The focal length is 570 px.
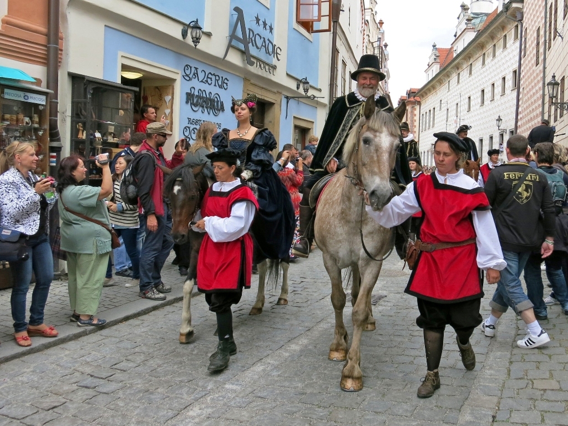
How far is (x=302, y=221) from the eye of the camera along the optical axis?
5949 mm

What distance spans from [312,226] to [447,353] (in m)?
1.82

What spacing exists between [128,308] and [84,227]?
1.35 m

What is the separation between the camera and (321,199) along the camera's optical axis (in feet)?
17.7

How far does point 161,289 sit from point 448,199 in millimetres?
4608

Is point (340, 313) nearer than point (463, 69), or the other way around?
point (340, 313)

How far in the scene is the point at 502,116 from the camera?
34.9 m

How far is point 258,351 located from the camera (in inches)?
214

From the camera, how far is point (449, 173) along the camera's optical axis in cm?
420

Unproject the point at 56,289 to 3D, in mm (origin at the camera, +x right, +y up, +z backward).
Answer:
(-3011, -1009, -7496)

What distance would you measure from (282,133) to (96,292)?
1274cm

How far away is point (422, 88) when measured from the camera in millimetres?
64250

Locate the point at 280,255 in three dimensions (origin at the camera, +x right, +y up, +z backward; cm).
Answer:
(-3, -48, -638)

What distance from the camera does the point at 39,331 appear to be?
5520 millimetres

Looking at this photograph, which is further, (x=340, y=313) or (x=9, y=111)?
(x=9, y=111)

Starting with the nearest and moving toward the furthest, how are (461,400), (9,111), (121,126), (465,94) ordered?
(461,400) < (9,111) < (121,126) < (465,94)

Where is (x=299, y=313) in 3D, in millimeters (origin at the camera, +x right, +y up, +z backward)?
(186, -1225, -6898)

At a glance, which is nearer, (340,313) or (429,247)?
(429,247)

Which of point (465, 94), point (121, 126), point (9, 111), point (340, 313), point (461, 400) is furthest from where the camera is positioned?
point (465, 94)

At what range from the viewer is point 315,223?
17.7 ft

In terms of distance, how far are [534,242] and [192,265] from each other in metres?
3.43

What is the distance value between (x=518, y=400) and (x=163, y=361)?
2956 mm

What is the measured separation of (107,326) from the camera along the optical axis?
6.18 m
